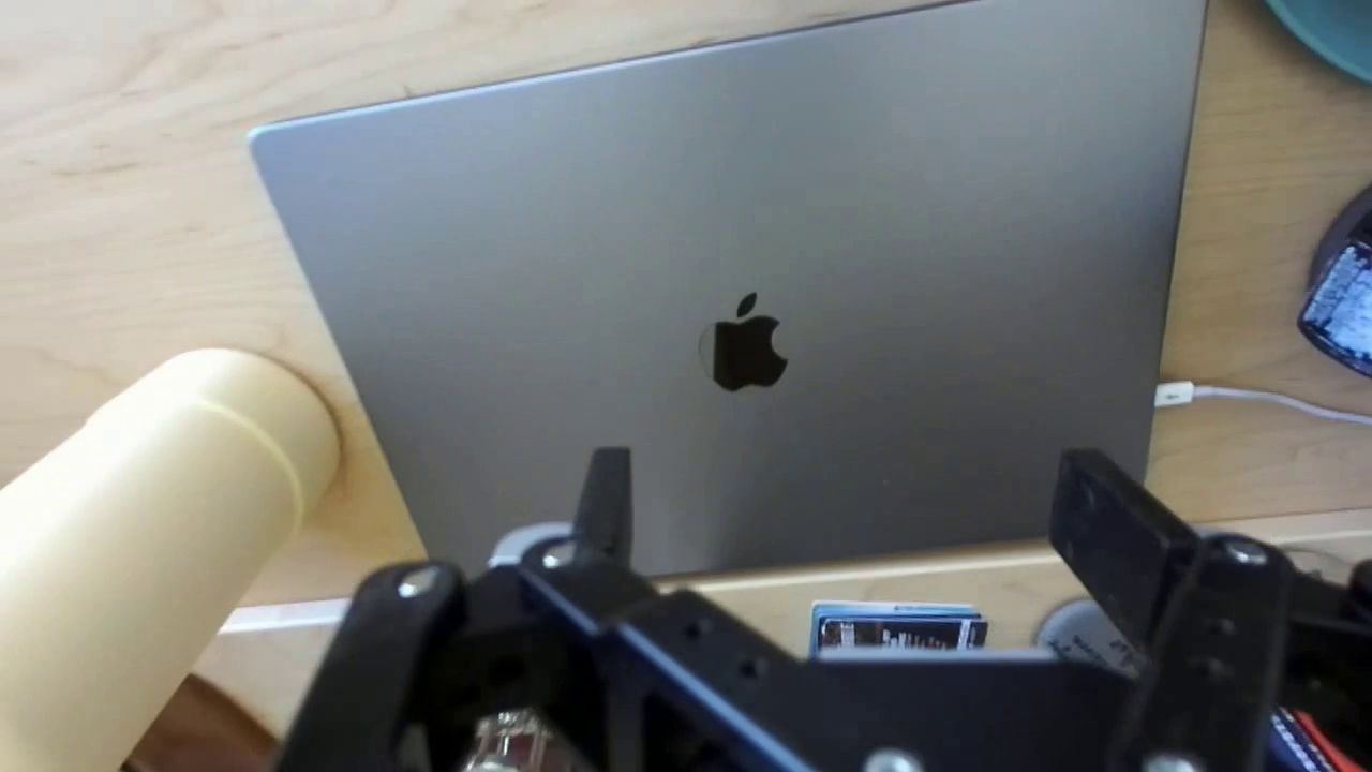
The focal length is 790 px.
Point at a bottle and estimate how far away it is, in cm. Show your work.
Pixel: (204, 503)
Opposite edges: (18, 476), (220, 627)
Size in the image = √((220 - 18)² + (627 - 476)²) = 252 px
Physical size ≈ 8.5 cm
Distance from the camera = focal length · physical size / size in the image = 790 · 8.5 / 252 = 26.6 cm
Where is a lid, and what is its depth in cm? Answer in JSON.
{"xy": [910, 194], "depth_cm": 30.7}
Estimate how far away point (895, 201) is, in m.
0.309
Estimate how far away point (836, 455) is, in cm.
37.0
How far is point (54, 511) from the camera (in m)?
0.260
